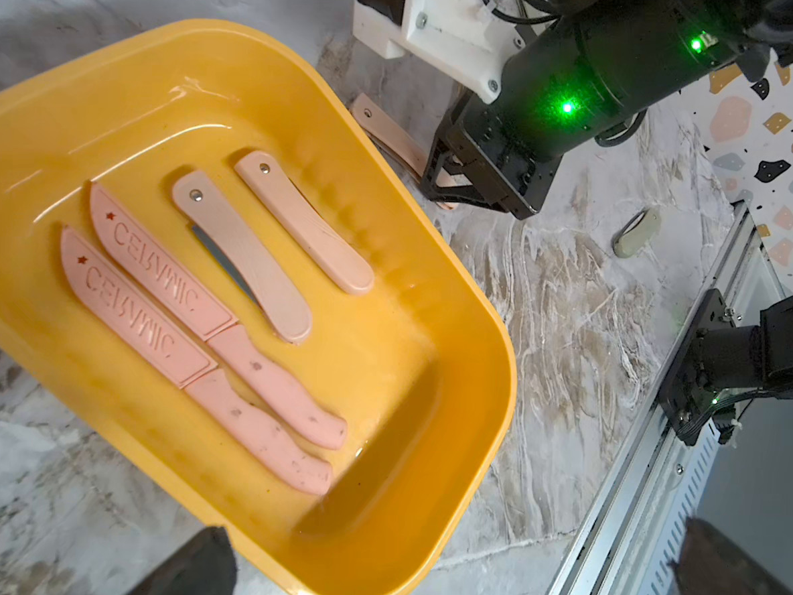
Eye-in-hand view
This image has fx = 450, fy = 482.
Could the gripper sweep through the whole right half of the photo and hit the part of the yellow tub seen at 197,94? Return JSON.
Answer: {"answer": "no"}
Which half, bottom or top, does the yellow tub seen at 197,94 occupy after the frame is given a three-quarter turn anticlockwise? Return JSON.
Answer: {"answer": "top"}
